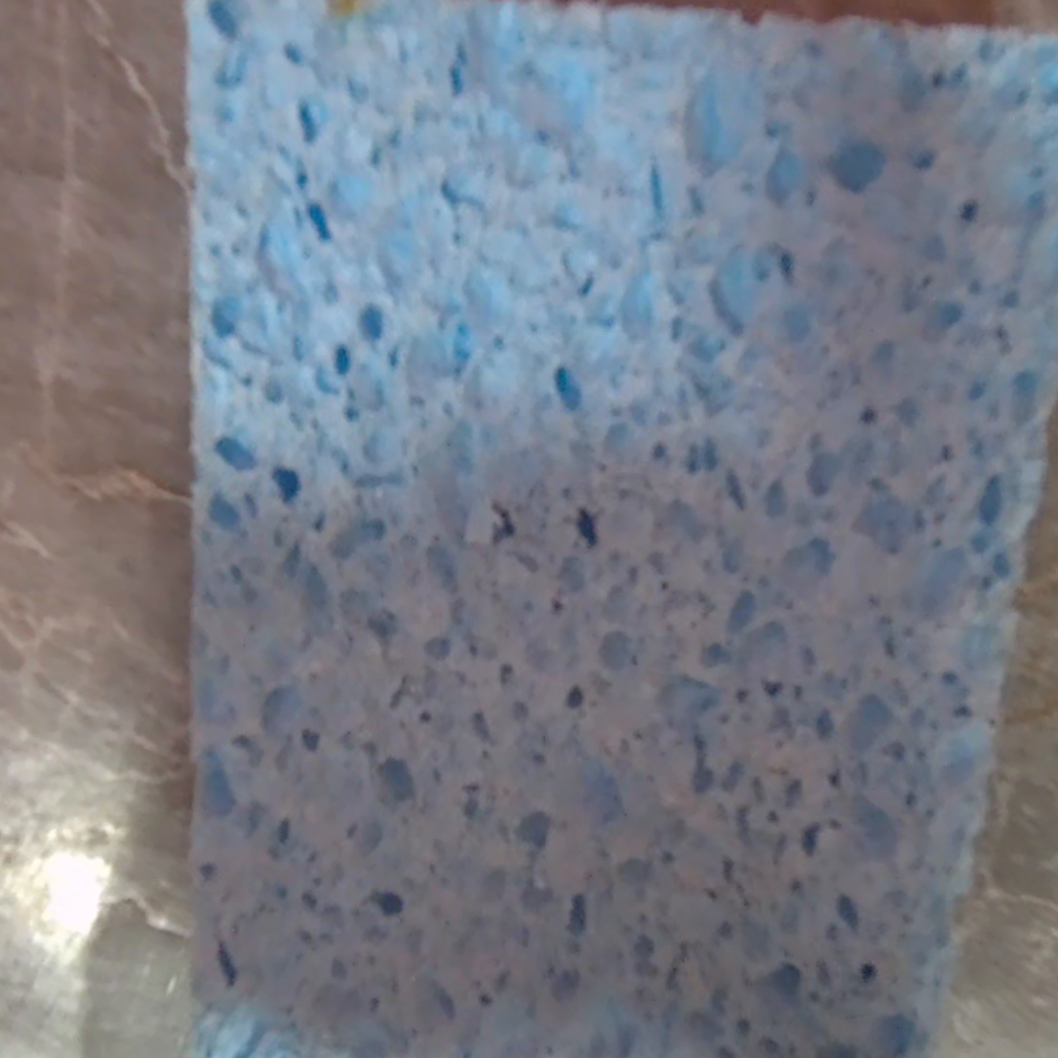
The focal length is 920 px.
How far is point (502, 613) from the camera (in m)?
0.08
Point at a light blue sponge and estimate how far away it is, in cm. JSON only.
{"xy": [630, 284], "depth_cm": 7.9}
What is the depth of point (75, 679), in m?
0.10
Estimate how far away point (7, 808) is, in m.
0.10
